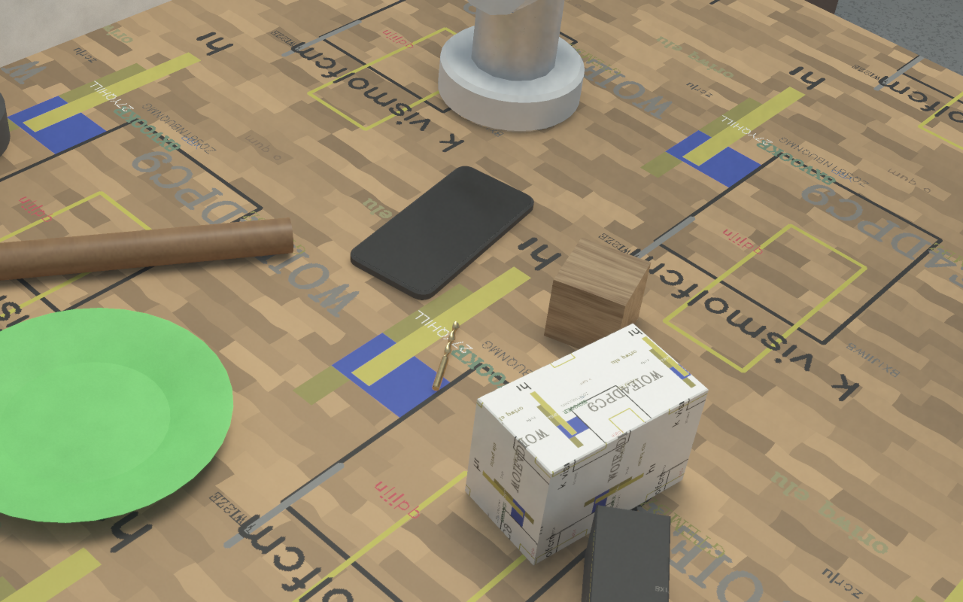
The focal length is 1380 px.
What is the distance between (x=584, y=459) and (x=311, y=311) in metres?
0.260

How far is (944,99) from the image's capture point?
121.2 centimetres

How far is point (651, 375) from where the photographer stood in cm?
80.1

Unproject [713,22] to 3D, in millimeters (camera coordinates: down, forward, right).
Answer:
(-256, 1273, 214)

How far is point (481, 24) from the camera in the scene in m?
1.090

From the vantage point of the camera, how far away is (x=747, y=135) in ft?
3.743

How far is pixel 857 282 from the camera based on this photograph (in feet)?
3.316

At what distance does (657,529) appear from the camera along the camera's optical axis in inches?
29.87

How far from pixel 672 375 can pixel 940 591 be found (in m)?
0.201

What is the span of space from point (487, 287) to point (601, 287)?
0.326ft

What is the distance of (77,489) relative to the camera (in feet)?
2.598

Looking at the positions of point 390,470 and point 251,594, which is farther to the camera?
point 390,470

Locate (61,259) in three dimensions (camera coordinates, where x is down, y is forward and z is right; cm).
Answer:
(-2.8, 91.9, -27.9)

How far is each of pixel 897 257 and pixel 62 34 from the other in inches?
27.26

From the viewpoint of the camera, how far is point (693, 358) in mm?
934

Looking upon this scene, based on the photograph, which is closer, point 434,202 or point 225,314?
point 225,314

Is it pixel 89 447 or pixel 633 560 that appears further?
pixel 89 447
